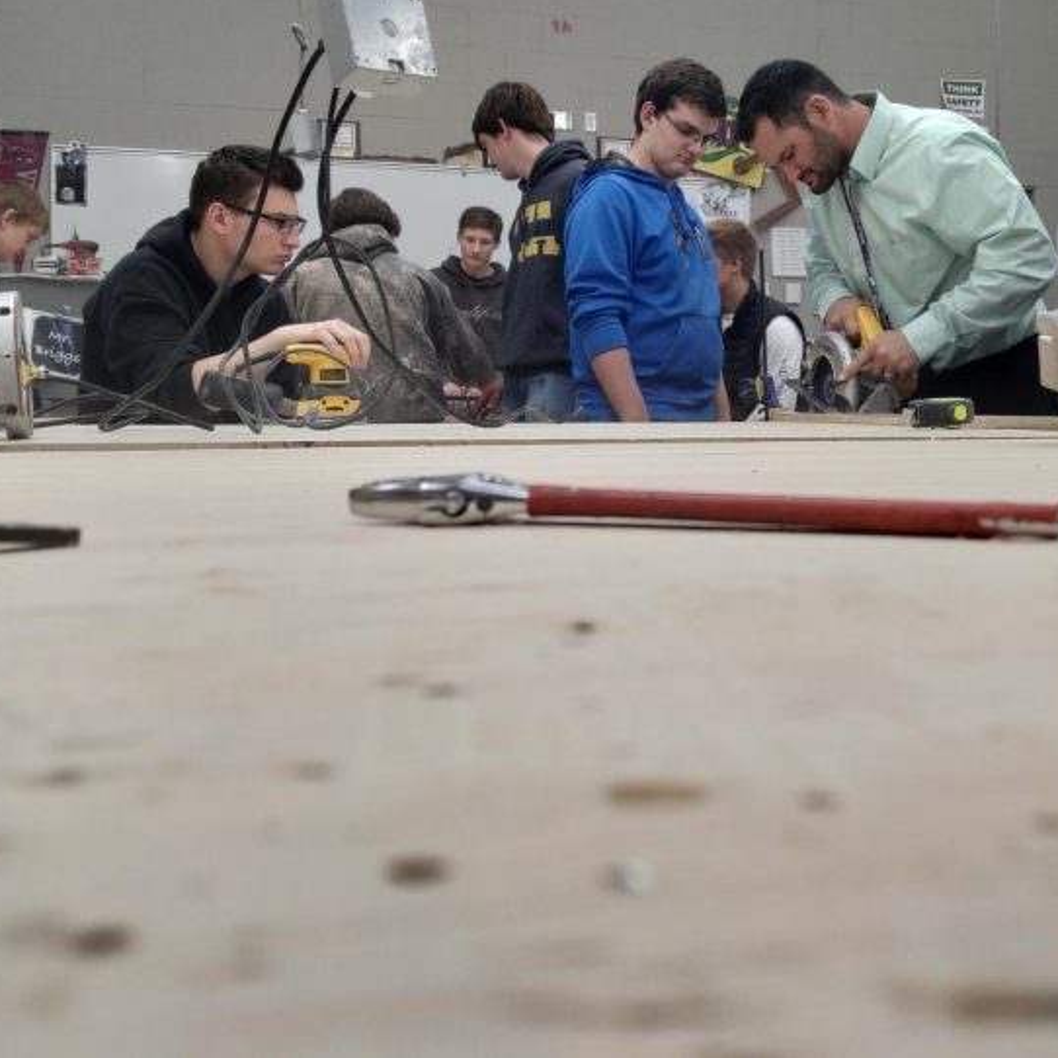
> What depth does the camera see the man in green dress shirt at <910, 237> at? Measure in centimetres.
410.9
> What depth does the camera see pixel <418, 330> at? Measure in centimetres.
471.3
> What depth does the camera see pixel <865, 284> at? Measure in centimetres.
433.7
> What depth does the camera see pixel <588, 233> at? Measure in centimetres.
409.0
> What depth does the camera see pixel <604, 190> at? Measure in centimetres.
414.7
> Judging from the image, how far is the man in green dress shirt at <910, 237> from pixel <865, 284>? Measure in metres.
0.251
